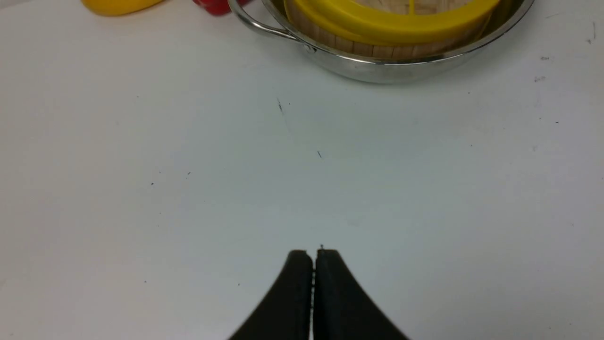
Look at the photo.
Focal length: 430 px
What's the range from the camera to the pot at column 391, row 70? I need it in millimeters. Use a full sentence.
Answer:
The pot at column 391, row 70 lies at roughly 372 millimeters from the camera.
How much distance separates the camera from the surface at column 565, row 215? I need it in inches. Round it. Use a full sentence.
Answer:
The distance from the camera to the surface at column 565, row 215 is 14 inches.
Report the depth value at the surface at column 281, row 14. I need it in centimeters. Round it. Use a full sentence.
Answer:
The depth of the surface at column 281, row 14 is 39 centimeters.
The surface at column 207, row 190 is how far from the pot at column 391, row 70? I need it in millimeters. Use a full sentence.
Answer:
The distance from the pot at column 391, row 70 to the surface at column 207, row 190 is 196 millimeters.
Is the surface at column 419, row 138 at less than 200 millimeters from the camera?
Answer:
No
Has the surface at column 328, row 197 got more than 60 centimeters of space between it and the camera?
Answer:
No
